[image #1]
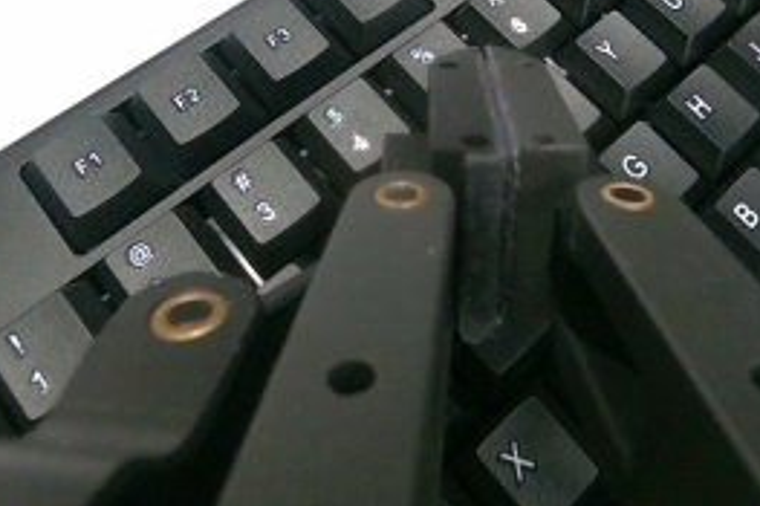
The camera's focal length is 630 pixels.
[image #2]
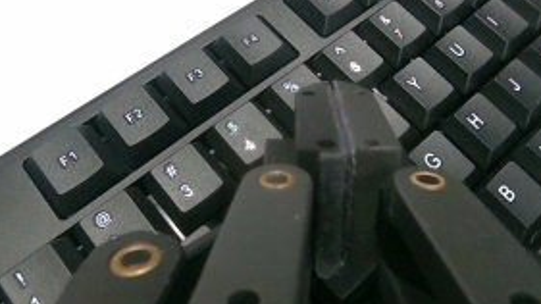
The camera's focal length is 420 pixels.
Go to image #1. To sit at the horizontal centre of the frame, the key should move right.
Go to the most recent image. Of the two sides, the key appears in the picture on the left.
